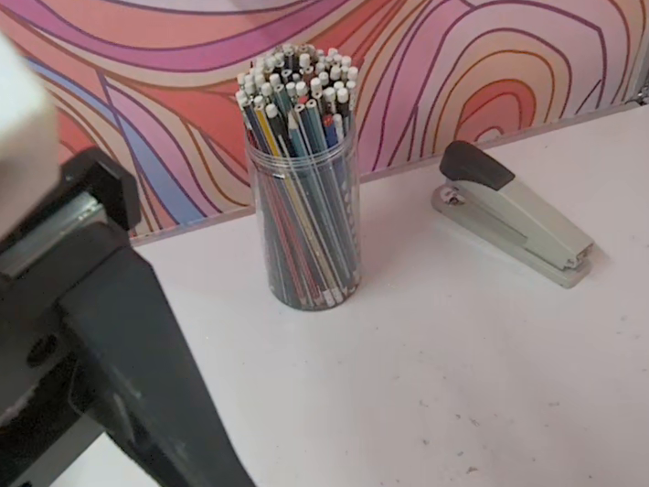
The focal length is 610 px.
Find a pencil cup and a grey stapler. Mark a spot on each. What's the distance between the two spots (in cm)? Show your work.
Pencil cup: at (303, 211), depth: about 46.6 cm
Grey stapler: at (514, 216), depth: about 52.1 cm
Gap in the image plane: about 18.2 cm
Depth gap = 52.1 - 46.6 = 5.5 cm
Straight-line distance = sqrt(gap in the image plane^2 + depth gap^2) = sqrt(18.2^2 + 5.5^2) = 19.0 cm
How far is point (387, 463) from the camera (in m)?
0.43
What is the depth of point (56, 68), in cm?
56.9
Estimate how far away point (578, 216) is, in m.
0.56
